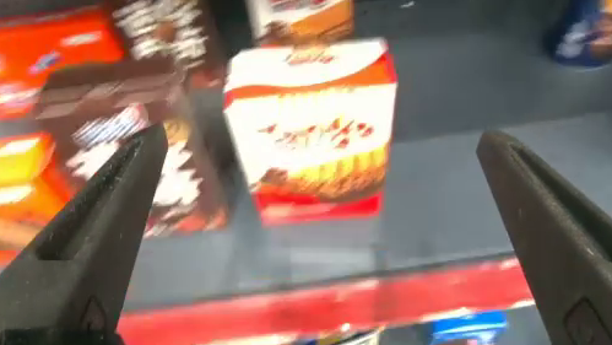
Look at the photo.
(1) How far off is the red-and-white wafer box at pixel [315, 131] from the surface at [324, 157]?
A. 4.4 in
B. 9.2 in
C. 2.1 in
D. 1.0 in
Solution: D
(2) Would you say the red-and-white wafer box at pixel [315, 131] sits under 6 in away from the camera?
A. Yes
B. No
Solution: B
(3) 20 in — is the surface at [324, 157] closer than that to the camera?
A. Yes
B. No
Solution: A
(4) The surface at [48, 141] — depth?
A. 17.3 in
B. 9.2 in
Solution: B
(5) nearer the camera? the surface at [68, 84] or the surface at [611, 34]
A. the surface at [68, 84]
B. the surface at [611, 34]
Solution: A
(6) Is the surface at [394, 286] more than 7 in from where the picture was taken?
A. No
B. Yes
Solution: B
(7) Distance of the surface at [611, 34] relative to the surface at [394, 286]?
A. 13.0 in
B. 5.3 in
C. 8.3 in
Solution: A
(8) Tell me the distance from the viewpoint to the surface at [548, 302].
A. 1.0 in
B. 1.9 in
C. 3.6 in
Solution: C
